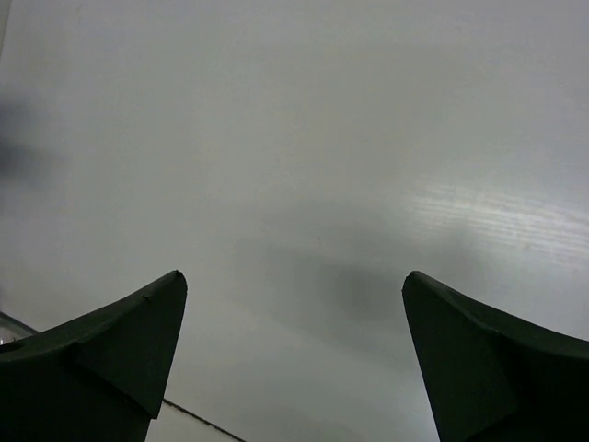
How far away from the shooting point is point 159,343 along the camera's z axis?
119 mm

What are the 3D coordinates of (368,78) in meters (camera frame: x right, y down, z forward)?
(0.065, -0.142, 0.350)

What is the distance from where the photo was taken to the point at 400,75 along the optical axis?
33.8cm

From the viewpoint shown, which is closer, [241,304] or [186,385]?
[241,304]

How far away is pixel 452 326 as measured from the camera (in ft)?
0.336

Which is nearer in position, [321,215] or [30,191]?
[321,215]

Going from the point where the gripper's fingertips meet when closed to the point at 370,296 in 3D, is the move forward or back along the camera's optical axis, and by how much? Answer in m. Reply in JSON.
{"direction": "forward", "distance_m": 0.196}

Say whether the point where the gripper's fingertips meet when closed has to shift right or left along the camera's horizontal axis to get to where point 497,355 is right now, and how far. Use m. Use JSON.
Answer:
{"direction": "right", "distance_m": 0.046}

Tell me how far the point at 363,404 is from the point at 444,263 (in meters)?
0.155

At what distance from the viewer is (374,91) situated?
34.7cm

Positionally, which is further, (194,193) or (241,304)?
(194,193)

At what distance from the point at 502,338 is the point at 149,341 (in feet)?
0.317

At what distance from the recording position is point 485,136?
309 mm

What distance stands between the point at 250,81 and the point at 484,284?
314mm

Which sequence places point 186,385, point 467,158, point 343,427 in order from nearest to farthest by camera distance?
1. point 467,158
2. point 343,427
3. point 186,385

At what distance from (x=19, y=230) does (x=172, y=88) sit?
353mm

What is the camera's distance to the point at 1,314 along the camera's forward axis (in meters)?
0.572

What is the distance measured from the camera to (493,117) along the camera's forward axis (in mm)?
307

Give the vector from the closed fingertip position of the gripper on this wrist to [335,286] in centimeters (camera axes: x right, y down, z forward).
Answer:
(3.7, 3.9, 21.0)

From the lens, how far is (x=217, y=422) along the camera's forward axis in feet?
1.343

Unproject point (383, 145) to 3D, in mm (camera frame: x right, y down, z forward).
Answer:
(78, -76, 343)

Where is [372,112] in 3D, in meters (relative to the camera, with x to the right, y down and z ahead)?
(0.068, -0.108, 0.348)

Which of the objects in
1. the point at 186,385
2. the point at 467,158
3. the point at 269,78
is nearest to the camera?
the point at 467,158

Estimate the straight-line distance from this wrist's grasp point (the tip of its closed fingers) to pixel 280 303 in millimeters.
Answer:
242

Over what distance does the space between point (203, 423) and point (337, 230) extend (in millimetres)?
274

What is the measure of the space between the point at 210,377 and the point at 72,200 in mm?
323

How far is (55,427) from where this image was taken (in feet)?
0.225
